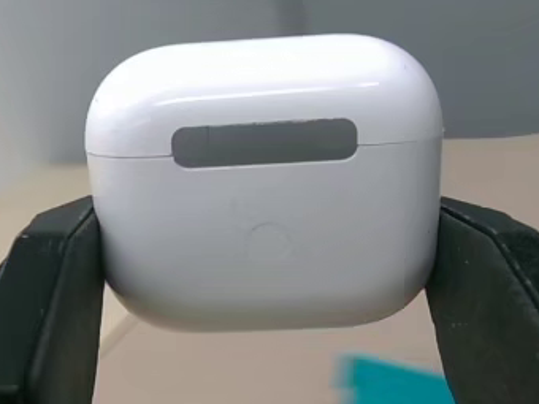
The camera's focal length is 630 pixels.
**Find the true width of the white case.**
4.7cm

